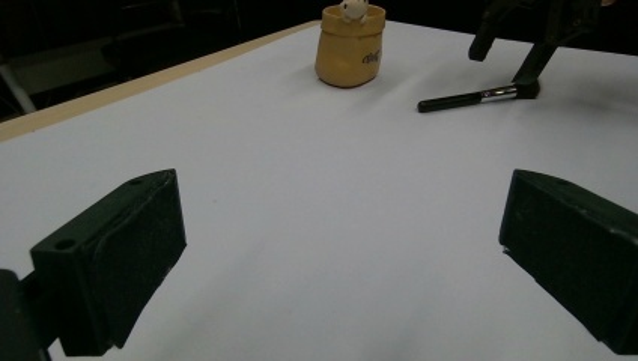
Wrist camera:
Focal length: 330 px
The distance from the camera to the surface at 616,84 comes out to 405 millimeters.
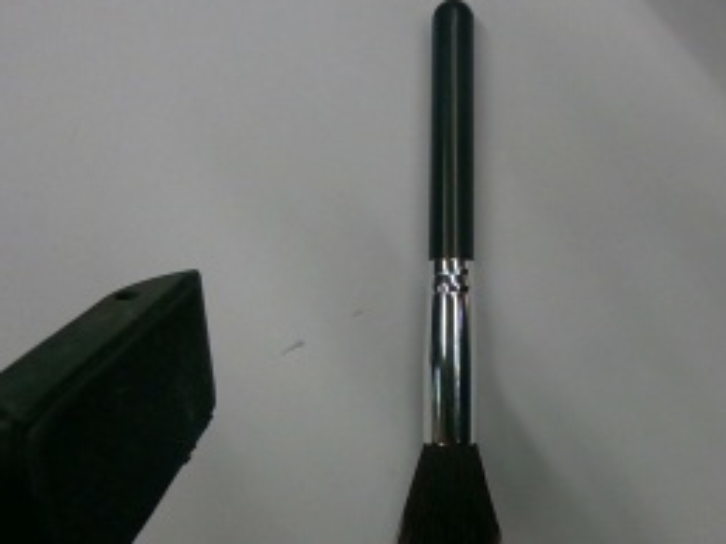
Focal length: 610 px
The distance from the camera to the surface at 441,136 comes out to 161 millimeters.
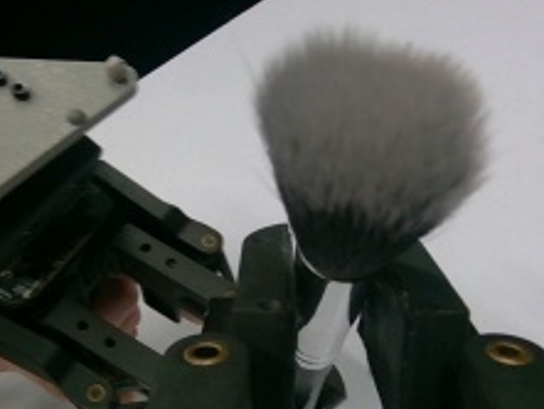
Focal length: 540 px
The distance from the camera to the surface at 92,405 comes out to 150 millimeters.
